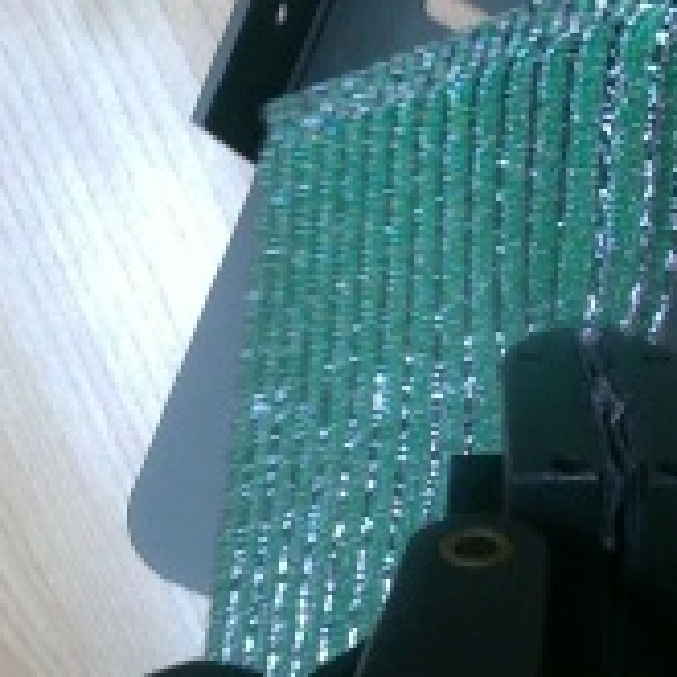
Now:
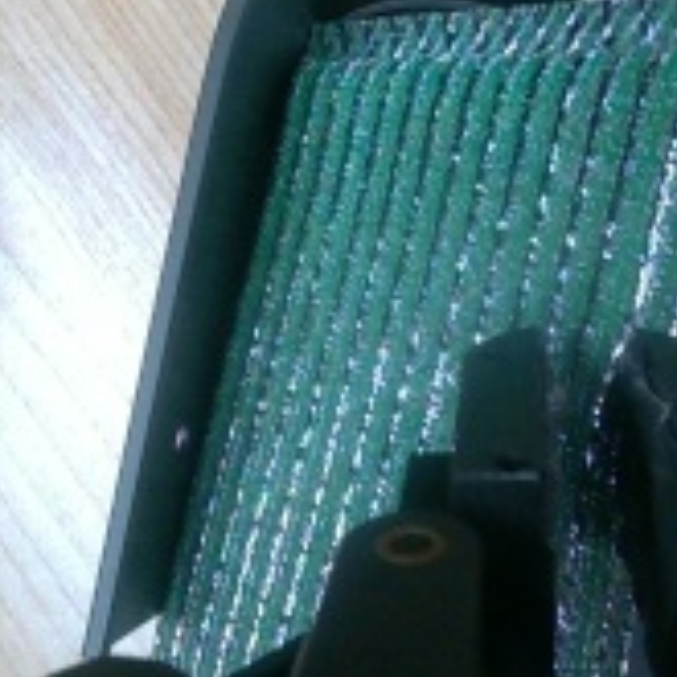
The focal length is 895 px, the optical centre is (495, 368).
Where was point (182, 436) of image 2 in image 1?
[282, 9]
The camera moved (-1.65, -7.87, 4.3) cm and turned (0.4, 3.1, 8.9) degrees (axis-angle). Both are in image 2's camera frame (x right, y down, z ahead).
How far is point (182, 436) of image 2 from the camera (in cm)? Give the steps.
In image 1: (282, 9)
Lens distortion: small
Without the rotation = (282, 9) rotated by (-0.4, -3.1, -8.9) degrees = (177, 52)
Shift in y = 52 − 436 = -384 px
Pixels from centre = 52 − 368 = -316 px
Depth = (focal length × move down − pixels from centre × move ahead) ÷ shift = (895 × (-7.87) − (-316) × 4.3) ÷ (-384) = (-7043.65 − (-1358.8)) ÷ (-384) = -5684.85 ÷ (-384) = 14.8 cm
